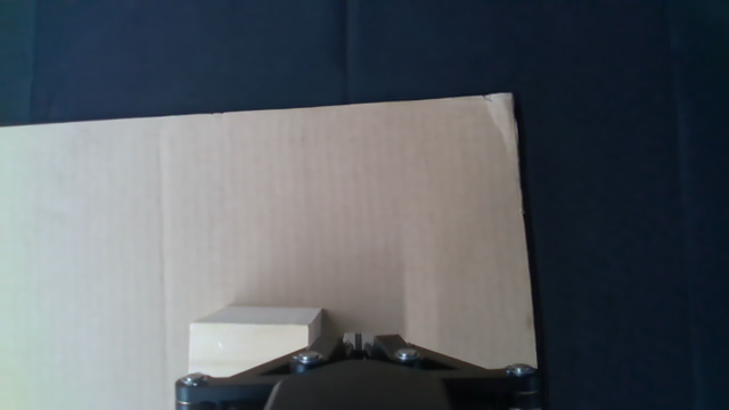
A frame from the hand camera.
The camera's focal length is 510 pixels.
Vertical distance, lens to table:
12.9 inches
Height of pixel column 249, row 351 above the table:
2.6 inches
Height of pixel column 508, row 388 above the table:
8.1 inches
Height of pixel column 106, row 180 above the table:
0.0 inches
